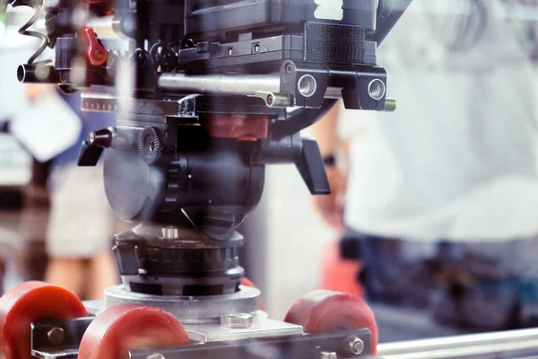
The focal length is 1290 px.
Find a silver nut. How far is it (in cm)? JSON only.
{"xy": [237, 320], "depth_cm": 114.8}
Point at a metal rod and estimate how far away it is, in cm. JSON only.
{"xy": [228, 84], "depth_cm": 106.8}
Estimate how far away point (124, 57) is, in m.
1.169
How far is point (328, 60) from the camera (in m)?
1.035
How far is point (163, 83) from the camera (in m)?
1.153
